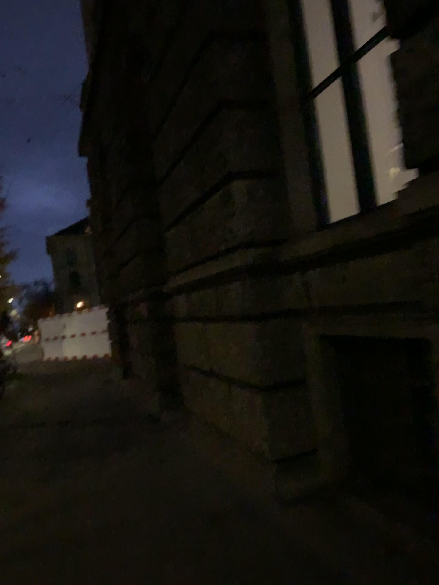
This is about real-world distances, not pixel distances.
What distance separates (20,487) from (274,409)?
2.62 metres

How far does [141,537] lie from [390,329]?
2.08m

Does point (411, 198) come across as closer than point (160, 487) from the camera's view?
Yes

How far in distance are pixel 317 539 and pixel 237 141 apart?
2.59 metres

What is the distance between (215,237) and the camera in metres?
3.97

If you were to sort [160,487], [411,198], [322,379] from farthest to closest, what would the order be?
[160,487], [322,379], [411,198]

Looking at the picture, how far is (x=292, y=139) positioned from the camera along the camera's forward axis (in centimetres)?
357

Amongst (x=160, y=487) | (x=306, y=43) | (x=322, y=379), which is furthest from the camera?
(x=160, y=487)

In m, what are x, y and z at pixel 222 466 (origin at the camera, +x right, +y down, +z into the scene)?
(0.03, 1.57, 4.26)

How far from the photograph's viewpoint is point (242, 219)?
11.6 feet

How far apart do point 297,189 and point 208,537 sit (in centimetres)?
241

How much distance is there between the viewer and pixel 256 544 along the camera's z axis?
2840mm

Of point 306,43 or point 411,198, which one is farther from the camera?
point 306,43

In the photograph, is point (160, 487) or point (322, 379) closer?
point (322, 379)

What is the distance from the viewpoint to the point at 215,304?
13.2 feet

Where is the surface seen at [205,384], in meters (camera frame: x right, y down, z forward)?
(-0.12, 0.92, 4.58)

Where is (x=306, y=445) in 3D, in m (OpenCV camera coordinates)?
(0.63, 1.14, 3.49)

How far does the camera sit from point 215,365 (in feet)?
13.9

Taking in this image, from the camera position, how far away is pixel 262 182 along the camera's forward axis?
3.52m

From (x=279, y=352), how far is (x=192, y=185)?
1.74 m

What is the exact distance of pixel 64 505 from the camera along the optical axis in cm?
395

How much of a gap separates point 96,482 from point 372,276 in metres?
3.20

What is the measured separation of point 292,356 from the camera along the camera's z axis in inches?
137
